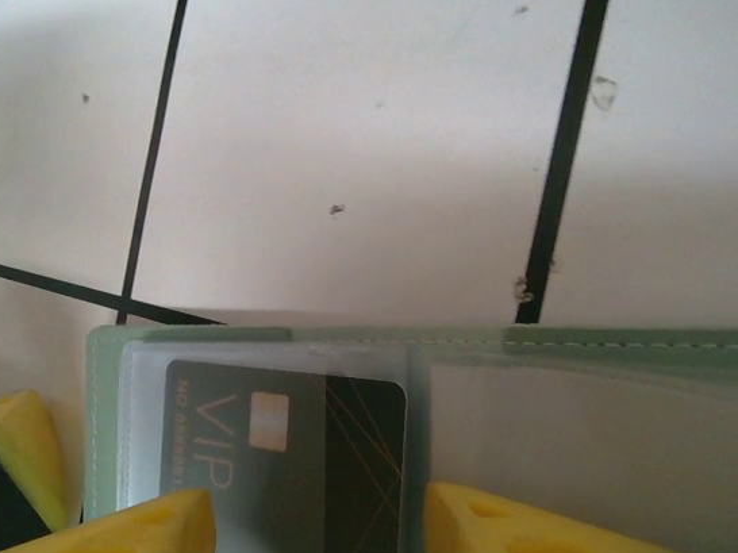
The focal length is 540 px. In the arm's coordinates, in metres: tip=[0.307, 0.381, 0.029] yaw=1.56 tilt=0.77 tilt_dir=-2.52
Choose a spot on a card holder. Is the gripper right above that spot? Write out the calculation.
Card holder: at (576, 357)
Going straight down, the gripper lands at: (345, 503)
Error right in the picture ~ 0.042 m
Error up in the picture ~ 0.026 m
Picture right, in the arm's axes = (cos(yaw), sin(yaw)) = (cos(1.56), sin(1.56)) = (0.011, 1.000)
Picture up, in the arm's axes = (-sin(yaw), cos(yaw)) = (-1.000, 0.011)
Move = error right * picture right + error up * picture up = 0.042 * (0.011, 1.000) + 0.026 * (-1.000, 0.011) = (-0.026, 0.042) m
Target = tip + move = (0.307, 0.381) + (-0.026, 0.042) = (0.281, 0.423) m
Length of the move = sqrt((-0.026)**2 + 0.042**2) = 0.049 m
Lined up (within 0.02 m)? 0.049 >= 0.02, so no
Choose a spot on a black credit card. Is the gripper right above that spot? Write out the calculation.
Black credit card: at (319, 490)
Going straight down, the gripper lands at: (345, 503)
Error right in the picture ~ -0.005 m
Error up in the picture ~ 0.002 m
Picture right, in the arm's axes = (cos(yaw), sin(yaw)) = (cos(1.56), sin(1.56)) = (0.011, 1.000)
Picture up, in the arm's axes = (-sin(yaw), cos(yaw)) = (-1.000, 0.011)
Move = error right * picture right + error up * picture up = -0.005 * (0.011, 1.000) + 0.002 * (-1.000, 0.011) = (-0.002, -0.005) m
Target = tip + move = (0.307, 0.381) + (-0.002, -0.005) = (0.305, 0.376) m
Length of the move = sqrt((-0.002)**2 + (-0.005)**2) = 0.005 m
Lined up (within 0.02 m)? 0.005 < 0.02, so yes
